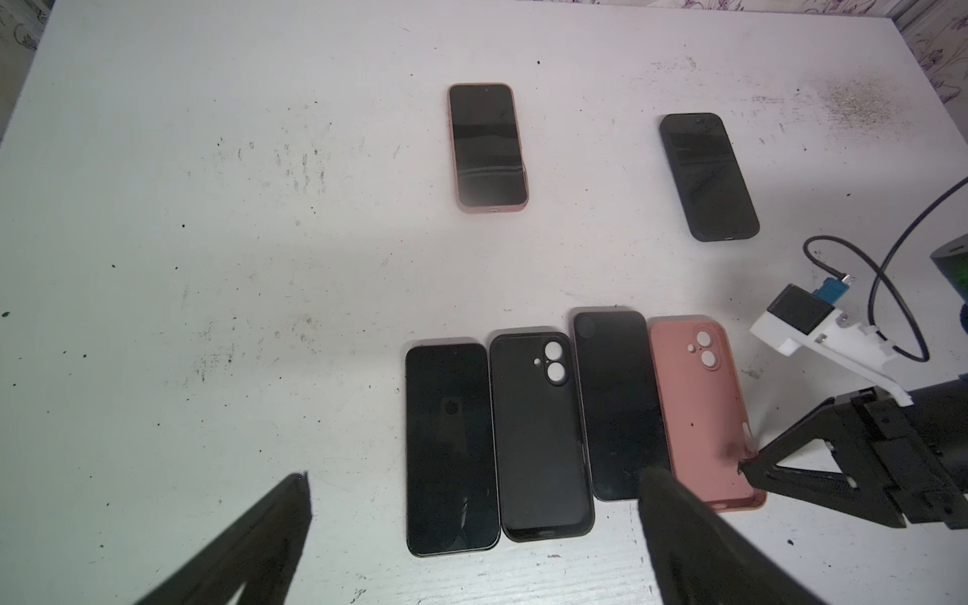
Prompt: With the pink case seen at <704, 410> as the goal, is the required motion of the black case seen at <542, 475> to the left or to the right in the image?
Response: right

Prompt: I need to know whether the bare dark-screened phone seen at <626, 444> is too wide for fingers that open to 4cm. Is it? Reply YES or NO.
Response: YES

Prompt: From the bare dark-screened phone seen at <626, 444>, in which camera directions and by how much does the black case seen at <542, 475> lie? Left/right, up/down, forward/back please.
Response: left 7.3cm; down 1.9cm; back 1.2cm

